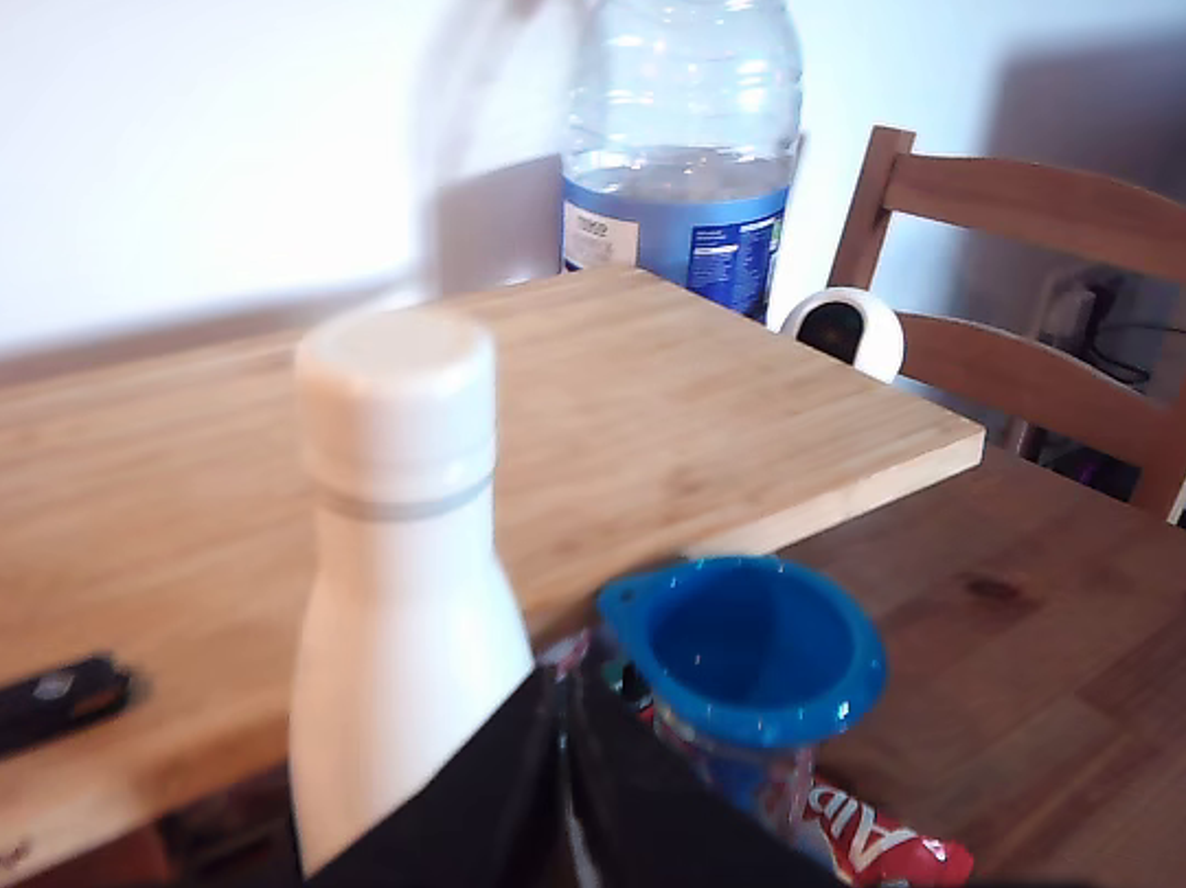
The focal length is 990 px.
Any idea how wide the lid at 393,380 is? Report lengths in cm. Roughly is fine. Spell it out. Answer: Four centimetres
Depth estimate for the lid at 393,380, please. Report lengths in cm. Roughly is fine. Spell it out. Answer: Nineteen centimetres
